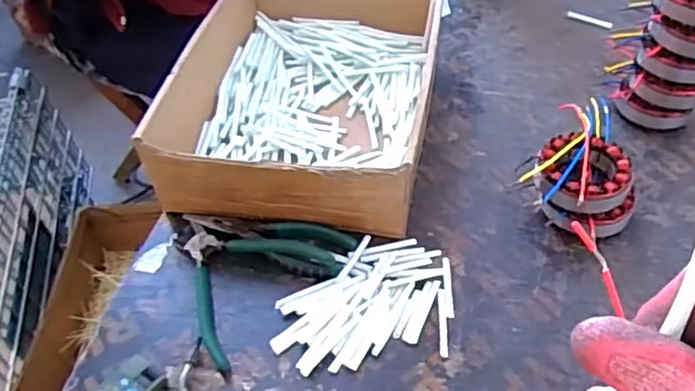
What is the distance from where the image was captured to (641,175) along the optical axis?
613 millimetres

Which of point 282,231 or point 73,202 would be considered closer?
point 282,231

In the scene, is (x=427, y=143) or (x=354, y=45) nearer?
(x=427, y=143)

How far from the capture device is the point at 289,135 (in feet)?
2.14

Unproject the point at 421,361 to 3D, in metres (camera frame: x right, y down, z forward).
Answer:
(0.060, 0.134, 0.476)

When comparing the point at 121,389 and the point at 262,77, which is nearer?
the point at 121,389

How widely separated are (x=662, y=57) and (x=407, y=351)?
40.3cm

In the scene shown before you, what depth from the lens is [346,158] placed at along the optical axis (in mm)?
634

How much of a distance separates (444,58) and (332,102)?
0.17 m

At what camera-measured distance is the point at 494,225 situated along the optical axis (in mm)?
573

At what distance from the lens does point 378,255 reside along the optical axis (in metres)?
0.55

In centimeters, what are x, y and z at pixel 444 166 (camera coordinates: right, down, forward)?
(10.3, -2.9, 63.0)

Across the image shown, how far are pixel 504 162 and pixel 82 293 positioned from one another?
661mm

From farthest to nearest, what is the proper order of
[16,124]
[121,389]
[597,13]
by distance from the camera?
[16,124] → [597,13] → [121,389]

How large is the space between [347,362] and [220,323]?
114 millimetres

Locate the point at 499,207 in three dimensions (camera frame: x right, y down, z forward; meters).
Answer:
(0.153, 0.012, 0.590)

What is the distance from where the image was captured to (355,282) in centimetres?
51.7

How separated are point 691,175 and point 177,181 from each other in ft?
1.71

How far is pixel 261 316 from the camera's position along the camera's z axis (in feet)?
1.70

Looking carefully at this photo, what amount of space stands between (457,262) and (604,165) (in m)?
0.17

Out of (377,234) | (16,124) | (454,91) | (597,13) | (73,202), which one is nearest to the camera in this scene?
(377,234)

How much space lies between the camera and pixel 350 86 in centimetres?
72.2

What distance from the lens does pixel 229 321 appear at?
0.52 metres
